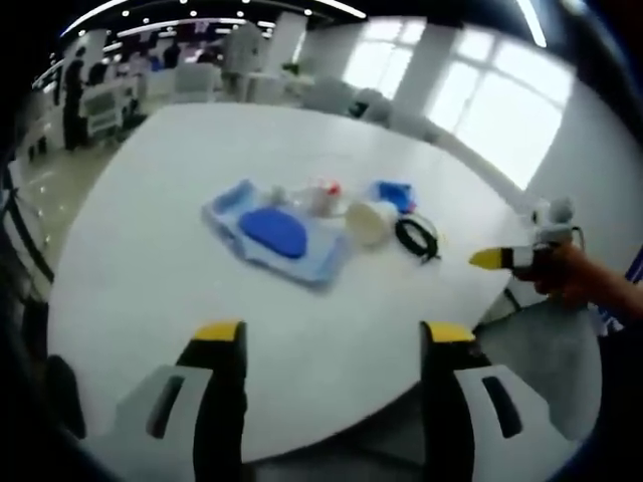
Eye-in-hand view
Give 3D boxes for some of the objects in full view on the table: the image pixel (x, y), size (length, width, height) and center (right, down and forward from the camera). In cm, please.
- light blue cloth: [328, 248], [21.1, 11.7, 2.2], [-6.7, -1.4, 29.9] cm

